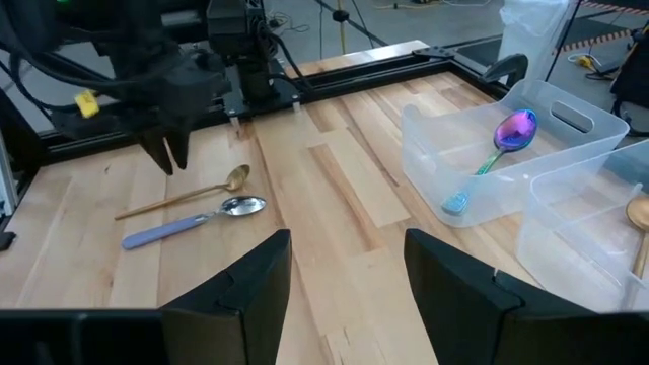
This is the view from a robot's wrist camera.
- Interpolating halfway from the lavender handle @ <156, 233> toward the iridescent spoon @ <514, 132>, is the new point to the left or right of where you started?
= right
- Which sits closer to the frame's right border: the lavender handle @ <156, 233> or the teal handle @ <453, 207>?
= the teal handle
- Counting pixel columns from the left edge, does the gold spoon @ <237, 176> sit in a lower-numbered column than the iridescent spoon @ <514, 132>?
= yes
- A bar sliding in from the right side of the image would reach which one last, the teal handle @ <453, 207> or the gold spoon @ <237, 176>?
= the gold spoon
